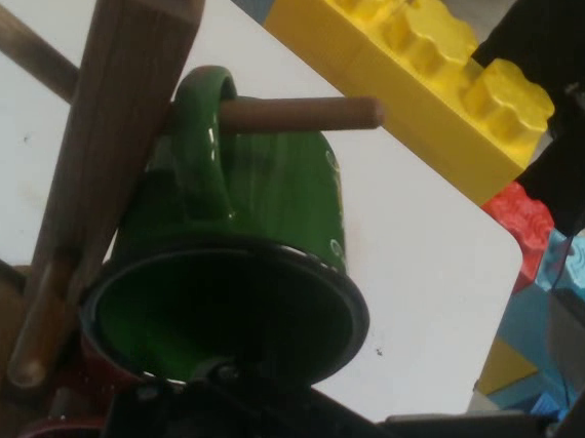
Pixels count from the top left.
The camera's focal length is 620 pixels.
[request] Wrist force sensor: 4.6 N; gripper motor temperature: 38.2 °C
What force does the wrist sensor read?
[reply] The wrist force sensor reads 4.6 N.
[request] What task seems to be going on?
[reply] Handling a mug on a rack
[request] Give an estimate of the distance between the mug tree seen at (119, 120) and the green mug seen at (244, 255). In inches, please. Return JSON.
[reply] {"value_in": 1.9}
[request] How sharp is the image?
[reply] Slightly blurry and soft
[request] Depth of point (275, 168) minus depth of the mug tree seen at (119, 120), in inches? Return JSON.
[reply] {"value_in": 1.4}
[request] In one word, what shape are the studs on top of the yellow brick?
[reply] Round
